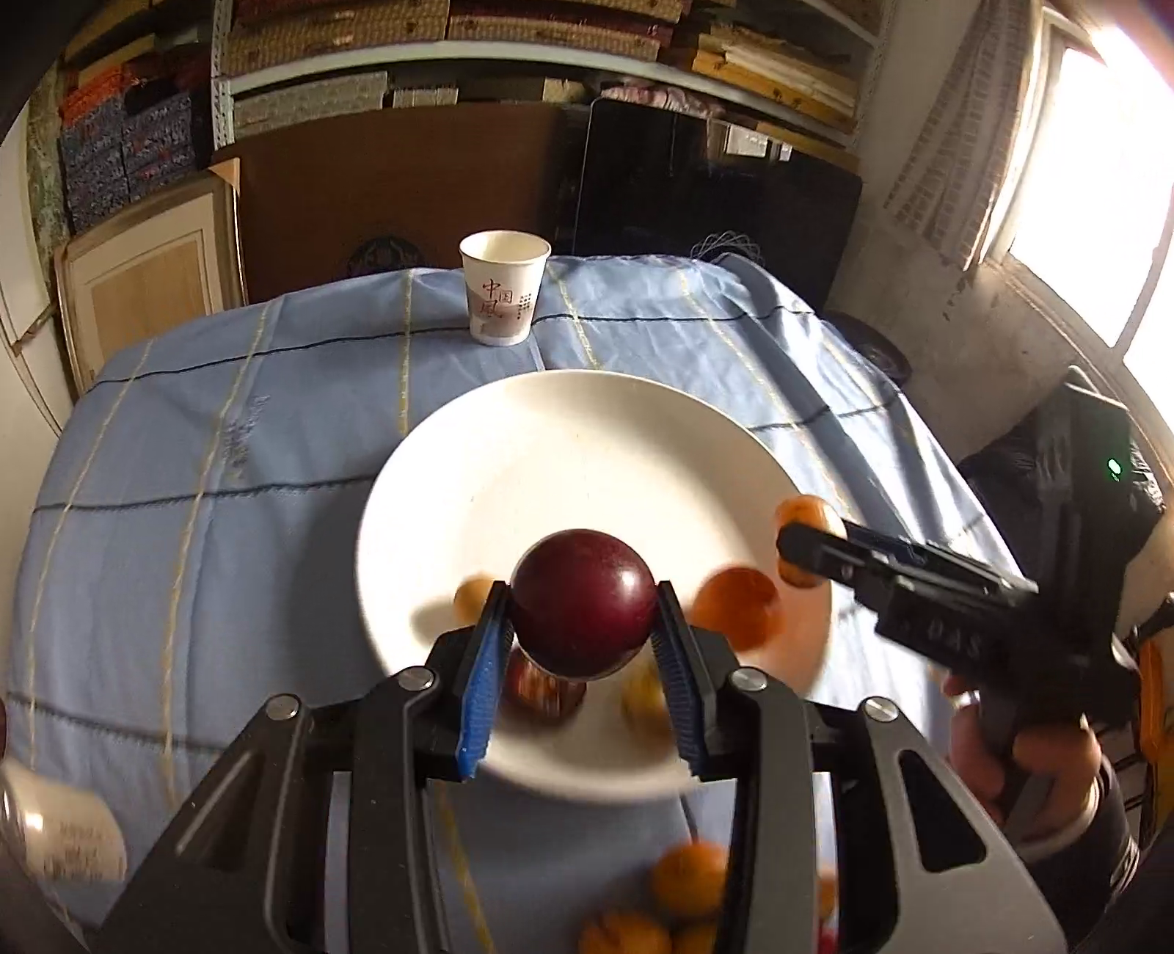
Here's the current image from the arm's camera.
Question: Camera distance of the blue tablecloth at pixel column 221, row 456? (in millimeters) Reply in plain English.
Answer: The camera's distance to the blue tablecloth comes out to 251 millimetres.

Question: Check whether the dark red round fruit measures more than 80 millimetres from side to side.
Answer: no

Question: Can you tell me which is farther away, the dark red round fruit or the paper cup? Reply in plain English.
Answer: From the camera's viewpoint, the farther of the dark red round fruit and the paper cup is the paper cup.

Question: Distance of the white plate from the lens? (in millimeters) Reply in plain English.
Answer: The white plate is at a depth of 281 millimetres.

